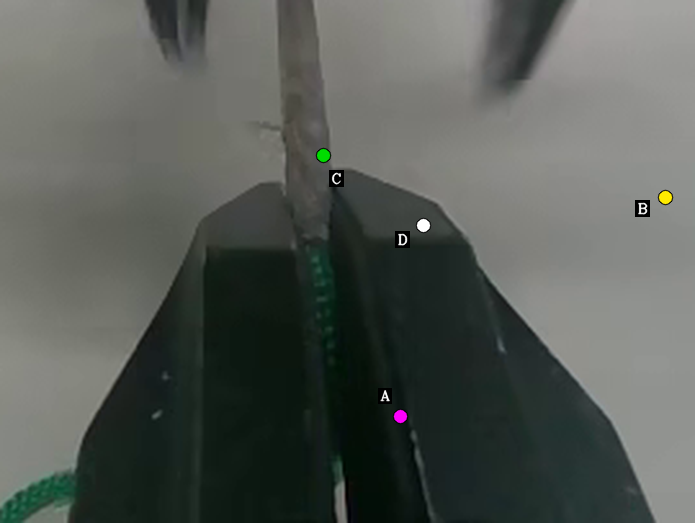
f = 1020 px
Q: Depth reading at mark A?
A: ~6.9 cm
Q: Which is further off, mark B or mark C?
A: Mark B
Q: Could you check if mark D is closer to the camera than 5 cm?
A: No
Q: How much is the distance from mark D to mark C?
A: ~1.7 cm
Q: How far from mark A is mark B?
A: ~9.3 cm
